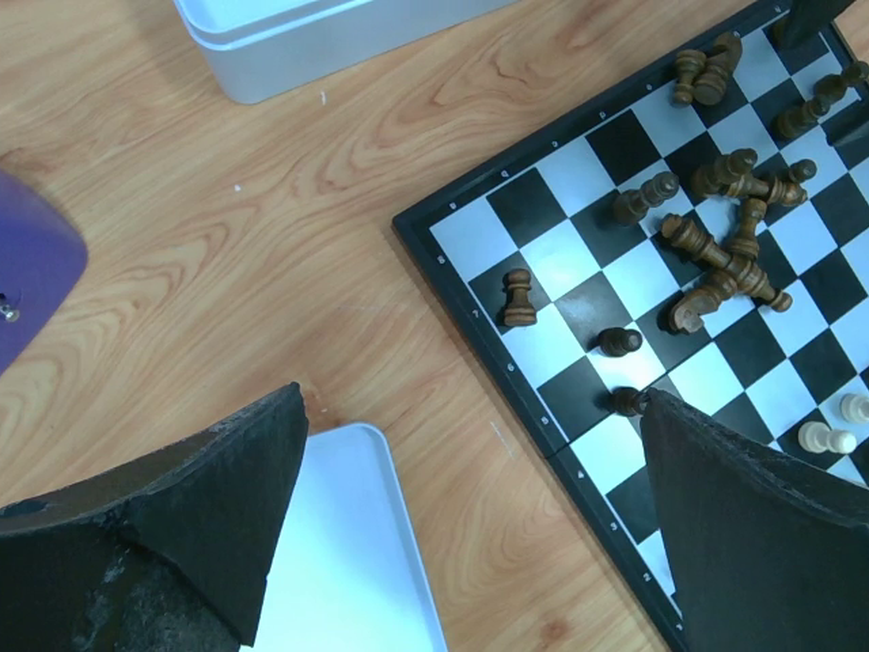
Where does the black-and-white checkered board near x=865, y=254 sit, left or right, with respect to the gripper?
right

Would the hand remain short of the black-and-white checkered board near x=865, y=254 following a 300 mm forward move along its axis?
no

